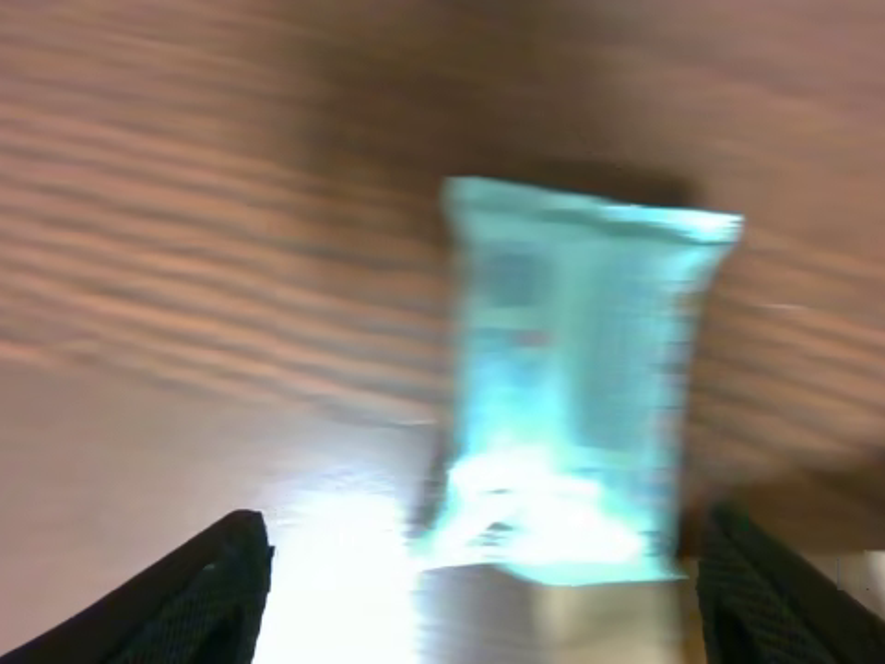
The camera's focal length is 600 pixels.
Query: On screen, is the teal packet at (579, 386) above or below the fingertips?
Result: Above
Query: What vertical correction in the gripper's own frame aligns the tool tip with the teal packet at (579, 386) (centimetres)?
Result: Down 2.2 centimetres
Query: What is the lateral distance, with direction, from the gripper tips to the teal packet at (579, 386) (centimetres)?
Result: Right 3.8 centimetres
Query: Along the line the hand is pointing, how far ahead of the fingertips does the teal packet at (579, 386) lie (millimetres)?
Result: About 85 millimetres
